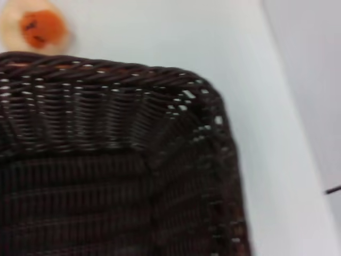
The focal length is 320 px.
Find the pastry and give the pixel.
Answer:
(35,27)

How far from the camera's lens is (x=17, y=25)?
13.44 inches

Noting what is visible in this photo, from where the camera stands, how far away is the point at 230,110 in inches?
16.21

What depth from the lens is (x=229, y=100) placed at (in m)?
0.415

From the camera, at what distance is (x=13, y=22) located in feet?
1.122
